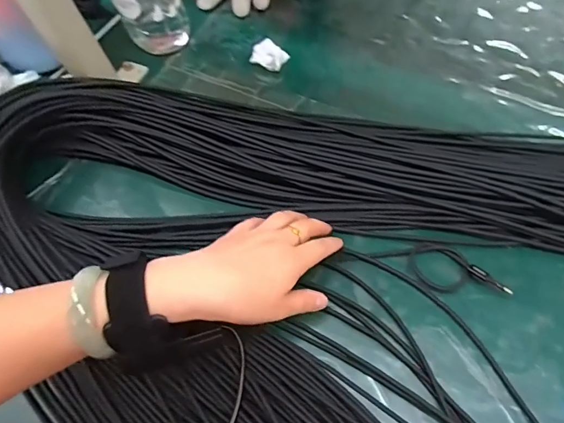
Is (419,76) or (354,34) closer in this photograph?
(419,76)

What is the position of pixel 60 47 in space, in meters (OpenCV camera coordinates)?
(-0.207, -0.155, 0.461)

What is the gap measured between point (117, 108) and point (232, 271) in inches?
9.74

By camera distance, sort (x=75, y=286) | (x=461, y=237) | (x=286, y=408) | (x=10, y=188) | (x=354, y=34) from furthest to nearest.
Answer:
(x=354, y=34)
(x=10, y=188)
(x=461, y=237)
(x=286, y=408)
(x=75, y=286)

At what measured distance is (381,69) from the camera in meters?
0.506

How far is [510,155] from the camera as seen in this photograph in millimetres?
391

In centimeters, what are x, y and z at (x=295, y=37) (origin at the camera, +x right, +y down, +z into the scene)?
(2.4, -22.3, 56.0)

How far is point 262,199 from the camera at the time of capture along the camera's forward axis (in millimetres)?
413

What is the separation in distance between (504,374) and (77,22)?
0.509m

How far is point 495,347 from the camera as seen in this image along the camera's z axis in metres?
0.302

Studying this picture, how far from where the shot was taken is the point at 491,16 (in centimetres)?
53.5

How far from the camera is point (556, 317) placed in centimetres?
31.1

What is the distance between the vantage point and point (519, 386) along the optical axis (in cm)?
28.3

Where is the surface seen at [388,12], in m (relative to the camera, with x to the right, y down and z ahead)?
(0.151, -0.270, 0.571)

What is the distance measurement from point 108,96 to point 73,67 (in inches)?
2.45

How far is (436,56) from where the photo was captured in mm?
511

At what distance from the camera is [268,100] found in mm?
499

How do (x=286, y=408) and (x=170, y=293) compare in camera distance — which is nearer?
(x=170, y=293)

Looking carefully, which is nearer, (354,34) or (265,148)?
(265,148)

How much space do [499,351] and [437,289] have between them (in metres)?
0.073

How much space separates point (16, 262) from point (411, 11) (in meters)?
0.546

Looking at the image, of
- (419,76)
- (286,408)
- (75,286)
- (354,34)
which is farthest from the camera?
(354,34)
